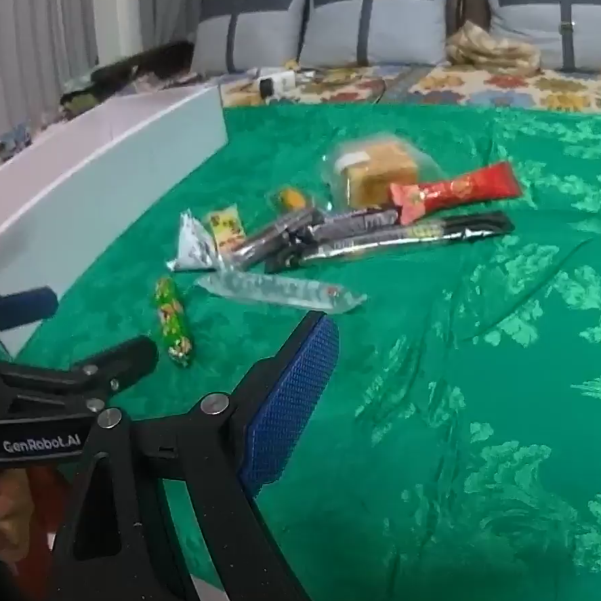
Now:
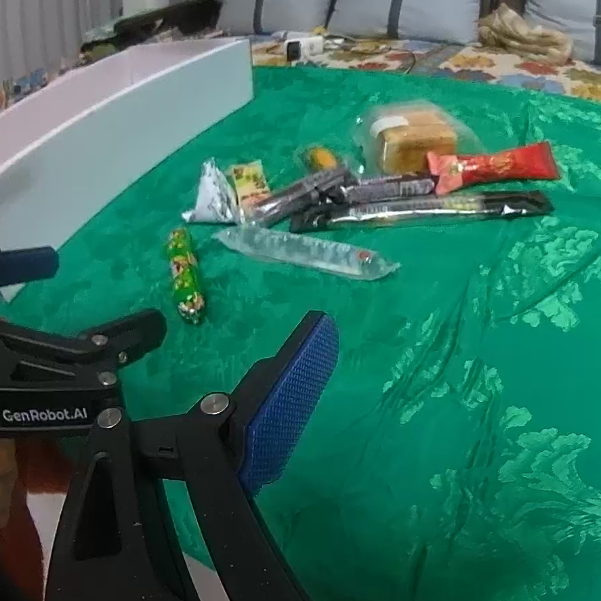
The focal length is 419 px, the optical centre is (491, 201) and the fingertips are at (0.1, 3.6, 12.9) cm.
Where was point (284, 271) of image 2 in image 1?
[261, 311]
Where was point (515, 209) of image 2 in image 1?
[477, 231]
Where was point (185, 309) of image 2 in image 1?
[174, 354]
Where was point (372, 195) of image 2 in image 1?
[339, 231]
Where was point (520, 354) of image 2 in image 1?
[483, 371]
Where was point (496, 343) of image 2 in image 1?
[459, 363]
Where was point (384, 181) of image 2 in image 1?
[349, 216]
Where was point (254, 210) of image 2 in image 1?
[231, 255]
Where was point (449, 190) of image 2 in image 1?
[413, 219]
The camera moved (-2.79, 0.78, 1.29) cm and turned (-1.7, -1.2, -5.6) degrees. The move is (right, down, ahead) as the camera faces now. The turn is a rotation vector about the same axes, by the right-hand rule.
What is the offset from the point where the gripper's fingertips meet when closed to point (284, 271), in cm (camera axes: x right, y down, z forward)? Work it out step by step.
In image 1: (261, 311)
Lens distortion: too large to triangulate
Depth ≈ 26.9 cm
Right of the camera ≈ -14.8 cm
Down from the camera ≈ 5.0 cm
From the fingertips = (right, down, depth) - fingertips = (-14.8, 5.0, 26.9) - (0.1, 3.6, 12.9) = (-14.9, 1.4, 14.0) cm
Between the fingers? no
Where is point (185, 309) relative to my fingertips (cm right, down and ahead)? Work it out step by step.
In image 1: (174, 354)
Lens distortion: too large to triangulate
Depth ≈ 20.4 cm
Right of the camera ≈ -19.2 cm
Down from the camera ≈ 6.8 cm
From the fingertips = (right, down, depth) - fingertips = (-19.2, 6.8, 20.4) - (0.1, 3.6, 12.9) = (-19.3, 3.2, 7.5) cm
Between the fingers? no
